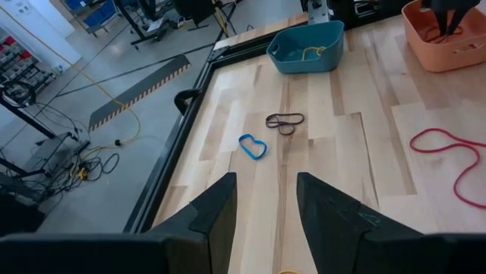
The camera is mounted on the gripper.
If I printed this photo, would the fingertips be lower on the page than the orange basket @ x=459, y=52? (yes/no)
yes

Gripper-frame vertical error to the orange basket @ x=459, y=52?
up by 2.1 in

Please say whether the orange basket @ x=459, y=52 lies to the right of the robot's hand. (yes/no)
yes

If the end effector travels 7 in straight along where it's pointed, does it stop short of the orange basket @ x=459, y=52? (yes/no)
yes

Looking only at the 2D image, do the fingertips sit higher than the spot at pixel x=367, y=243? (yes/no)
yes

